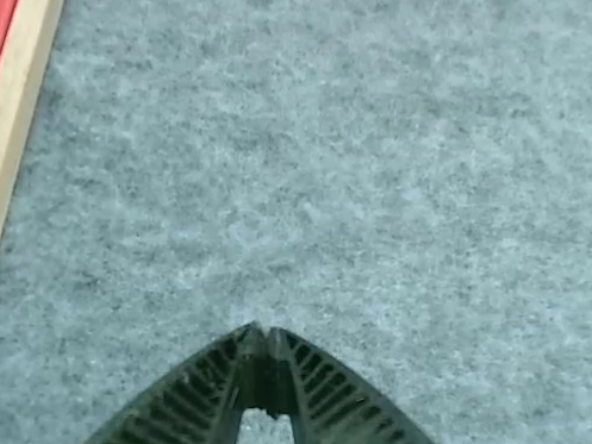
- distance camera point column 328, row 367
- It's 10.7 cm away.
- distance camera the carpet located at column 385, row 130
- It's 17.1 cm away.
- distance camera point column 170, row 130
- It's 16.8 cm away.
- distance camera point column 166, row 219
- It's 15.8 cm away.
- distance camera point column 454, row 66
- It's 18.0 cm away.
